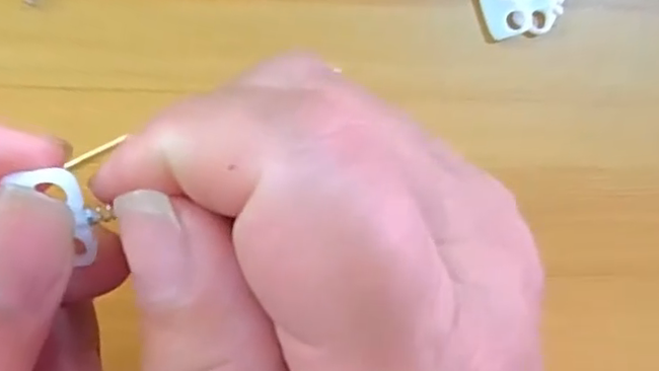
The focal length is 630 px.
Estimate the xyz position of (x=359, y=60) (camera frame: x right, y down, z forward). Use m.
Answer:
(0.008, -0.036, 0.186)

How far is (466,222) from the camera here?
0.319 feet

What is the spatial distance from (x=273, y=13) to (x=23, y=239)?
0.364 ft

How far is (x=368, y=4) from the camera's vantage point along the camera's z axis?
18.2 cm

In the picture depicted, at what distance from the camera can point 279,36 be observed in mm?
179

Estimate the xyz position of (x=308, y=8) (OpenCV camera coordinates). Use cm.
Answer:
(-0.6, -5.0, 17.9)

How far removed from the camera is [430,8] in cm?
18.6

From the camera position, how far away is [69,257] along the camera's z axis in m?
0.093

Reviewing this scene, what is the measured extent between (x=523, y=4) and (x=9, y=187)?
15.1cm

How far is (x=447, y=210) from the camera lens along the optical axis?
96 millimetres

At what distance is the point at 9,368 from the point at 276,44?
0.389ft

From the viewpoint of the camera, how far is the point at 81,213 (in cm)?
9.3

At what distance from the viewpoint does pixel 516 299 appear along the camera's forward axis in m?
0.098

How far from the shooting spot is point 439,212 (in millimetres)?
95

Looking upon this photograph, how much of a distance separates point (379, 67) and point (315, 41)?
0.021 m

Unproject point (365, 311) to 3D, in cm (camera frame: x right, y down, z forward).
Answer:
(0.4, 1.6, 7.9)
